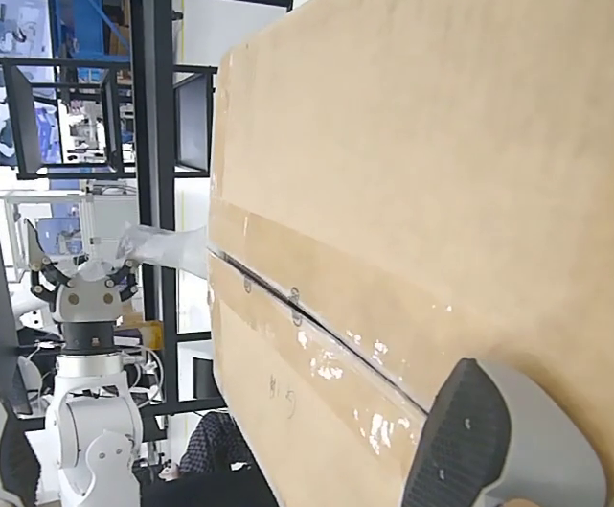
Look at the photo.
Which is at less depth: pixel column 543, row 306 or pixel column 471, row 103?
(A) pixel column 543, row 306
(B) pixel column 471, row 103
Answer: (A)
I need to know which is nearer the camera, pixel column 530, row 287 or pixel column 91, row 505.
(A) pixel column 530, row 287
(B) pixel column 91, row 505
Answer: (A)
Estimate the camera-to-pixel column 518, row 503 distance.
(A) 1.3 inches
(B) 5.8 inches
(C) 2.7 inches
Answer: (C)
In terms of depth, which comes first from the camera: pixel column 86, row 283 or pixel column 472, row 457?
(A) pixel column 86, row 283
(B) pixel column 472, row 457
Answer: (B)
